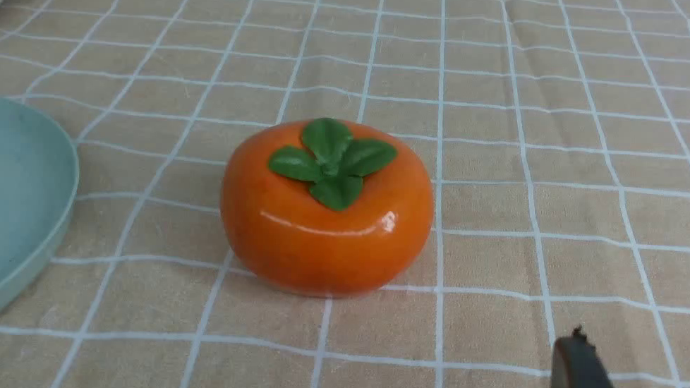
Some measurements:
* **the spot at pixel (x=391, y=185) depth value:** 0.25m
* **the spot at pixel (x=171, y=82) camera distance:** 0.41m
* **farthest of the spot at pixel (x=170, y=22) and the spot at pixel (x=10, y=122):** The spot at pixel (x=170, y=22)
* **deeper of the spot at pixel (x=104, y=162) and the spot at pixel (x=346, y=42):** The spot at pixel (x=346, y=42)
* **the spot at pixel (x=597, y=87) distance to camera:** 0.41m
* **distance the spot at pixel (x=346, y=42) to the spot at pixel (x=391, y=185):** 0.22m
